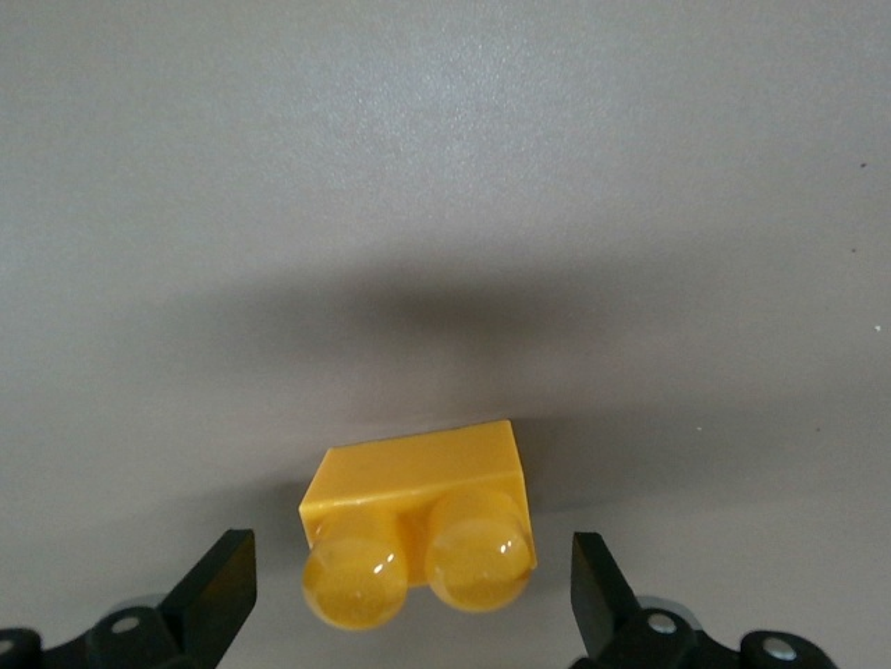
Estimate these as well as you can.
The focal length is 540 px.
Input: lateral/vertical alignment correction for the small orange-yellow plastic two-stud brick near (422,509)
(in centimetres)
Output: Right 0.3 cm, then up 1.7 cm.
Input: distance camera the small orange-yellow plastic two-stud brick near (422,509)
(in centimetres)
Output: 14.9 cm.
